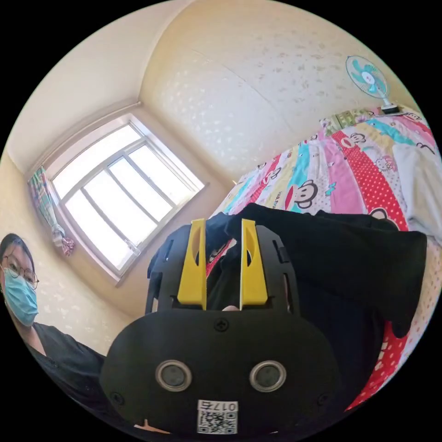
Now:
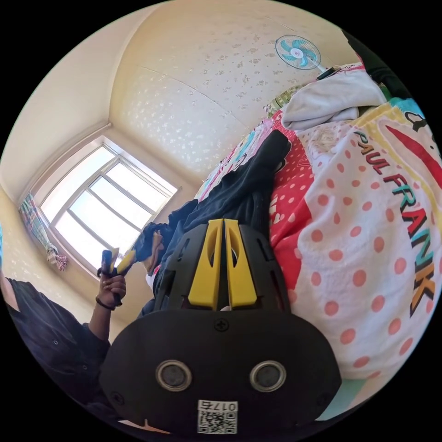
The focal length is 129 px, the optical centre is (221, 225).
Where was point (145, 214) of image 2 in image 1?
[165, 206]
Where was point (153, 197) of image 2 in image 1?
[176, 189]
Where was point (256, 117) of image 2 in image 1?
[310, 128]
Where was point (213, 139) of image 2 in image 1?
[255, 140]
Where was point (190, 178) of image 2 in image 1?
[221, 176]
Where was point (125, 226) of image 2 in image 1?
[141, 215]
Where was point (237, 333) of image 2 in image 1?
on the gripper
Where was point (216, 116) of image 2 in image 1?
[265, 116]
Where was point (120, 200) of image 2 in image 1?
[140, 187]
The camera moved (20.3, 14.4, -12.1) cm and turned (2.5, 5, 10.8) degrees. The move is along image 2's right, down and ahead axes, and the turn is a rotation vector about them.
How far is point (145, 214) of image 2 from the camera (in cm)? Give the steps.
In image 1: (165, 206)
Lens distortion: too large to triangulate
Depth ≈ 183.2 cm
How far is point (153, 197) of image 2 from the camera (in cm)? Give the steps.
In image 1: (176, 189)
Lens distortion: too large to triangulate
Depth ≈ 198.6 cm
